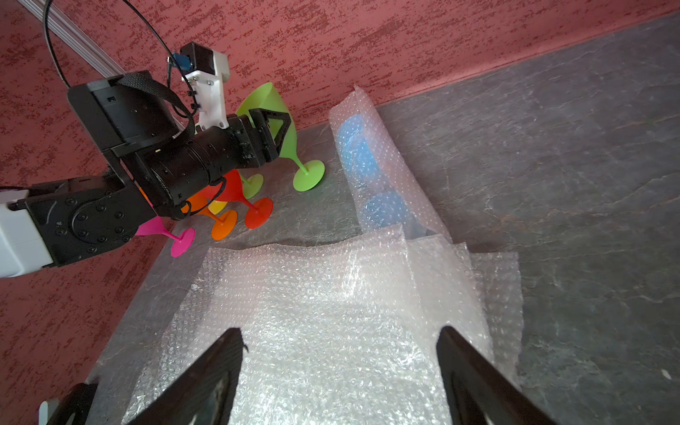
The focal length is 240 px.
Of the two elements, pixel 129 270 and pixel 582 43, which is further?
pixel 129 270

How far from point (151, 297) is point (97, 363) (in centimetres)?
14.6

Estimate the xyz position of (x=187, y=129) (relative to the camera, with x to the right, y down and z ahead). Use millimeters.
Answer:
(-174, -86, 279)

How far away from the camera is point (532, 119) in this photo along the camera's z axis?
34.9 cm

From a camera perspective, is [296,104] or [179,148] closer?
[179,148]

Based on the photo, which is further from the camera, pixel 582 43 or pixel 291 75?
pixel 291 75

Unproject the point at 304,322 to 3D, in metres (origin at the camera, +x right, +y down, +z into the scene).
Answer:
(-0.041, 0.141, 0.316)

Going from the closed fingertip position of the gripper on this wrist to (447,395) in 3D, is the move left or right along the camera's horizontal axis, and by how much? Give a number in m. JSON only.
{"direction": "right", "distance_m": 0.040}

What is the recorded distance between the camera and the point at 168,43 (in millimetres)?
545

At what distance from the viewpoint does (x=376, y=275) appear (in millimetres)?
265

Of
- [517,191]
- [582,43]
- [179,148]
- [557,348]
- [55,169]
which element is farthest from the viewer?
[55,169]

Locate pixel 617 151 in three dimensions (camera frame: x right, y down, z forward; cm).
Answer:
(33.0, -6.2, 27.8)

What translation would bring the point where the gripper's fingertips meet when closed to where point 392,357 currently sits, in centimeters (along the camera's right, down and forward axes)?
(5.8, 9.2, 15.0)

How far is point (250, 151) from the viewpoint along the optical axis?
1.056 ft

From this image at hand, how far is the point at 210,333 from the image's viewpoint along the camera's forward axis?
0.365 meters

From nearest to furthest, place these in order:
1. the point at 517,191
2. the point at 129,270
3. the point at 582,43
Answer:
the point at 517,191, the point at 582,43, the point at 129,270

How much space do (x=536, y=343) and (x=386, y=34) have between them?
1.602 ft

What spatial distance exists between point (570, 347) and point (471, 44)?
458 millimetres

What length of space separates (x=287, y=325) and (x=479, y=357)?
0.283m

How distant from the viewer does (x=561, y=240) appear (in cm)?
25.8

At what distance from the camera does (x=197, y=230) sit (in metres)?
0.599

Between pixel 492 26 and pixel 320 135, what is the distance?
37.4 centimetres

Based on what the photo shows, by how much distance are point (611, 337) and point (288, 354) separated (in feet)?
1.045

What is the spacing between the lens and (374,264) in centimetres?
26.5

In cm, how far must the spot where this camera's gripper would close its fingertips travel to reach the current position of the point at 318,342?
22.6

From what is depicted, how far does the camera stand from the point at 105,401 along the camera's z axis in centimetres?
42.8

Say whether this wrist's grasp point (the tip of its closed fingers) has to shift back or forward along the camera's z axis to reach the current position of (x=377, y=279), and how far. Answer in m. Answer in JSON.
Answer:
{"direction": "forward", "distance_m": 0.171}
